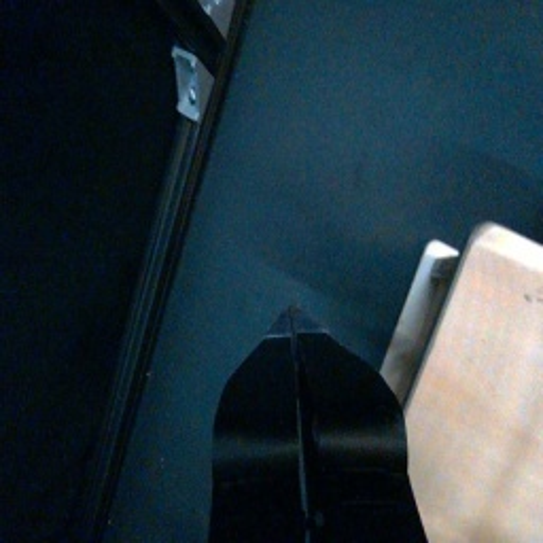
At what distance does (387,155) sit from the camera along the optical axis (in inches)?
9.46

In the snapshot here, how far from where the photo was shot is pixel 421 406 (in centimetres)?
13.3

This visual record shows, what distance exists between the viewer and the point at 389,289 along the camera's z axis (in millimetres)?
241

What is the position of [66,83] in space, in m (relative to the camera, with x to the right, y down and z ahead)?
(-0.109, -0.076, 0.174)

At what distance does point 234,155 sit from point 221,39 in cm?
6.5

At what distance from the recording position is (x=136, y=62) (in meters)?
0.21

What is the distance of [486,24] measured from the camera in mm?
223

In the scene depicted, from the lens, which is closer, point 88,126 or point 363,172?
point 88,126

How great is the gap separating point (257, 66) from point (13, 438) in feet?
0.86

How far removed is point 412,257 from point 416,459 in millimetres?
129

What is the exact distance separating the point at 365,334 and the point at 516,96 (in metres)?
0.16

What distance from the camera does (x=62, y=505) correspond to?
27.7 centimetres

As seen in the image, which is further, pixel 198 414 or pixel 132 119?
pixel 198 414

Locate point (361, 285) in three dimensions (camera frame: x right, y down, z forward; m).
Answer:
(0.066, 0.006, 0.246)

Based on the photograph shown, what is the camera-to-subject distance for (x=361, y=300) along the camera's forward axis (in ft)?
0.81

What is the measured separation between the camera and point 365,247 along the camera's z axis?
24.5cm

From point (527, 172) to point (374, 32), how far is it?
0.417 feet

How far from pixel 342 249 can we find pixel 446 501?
0.14 meters

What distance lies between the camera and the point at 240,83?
0.27 m

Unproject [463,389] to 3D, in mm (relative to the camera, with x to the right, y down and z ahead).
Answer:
(74, 34, 128)
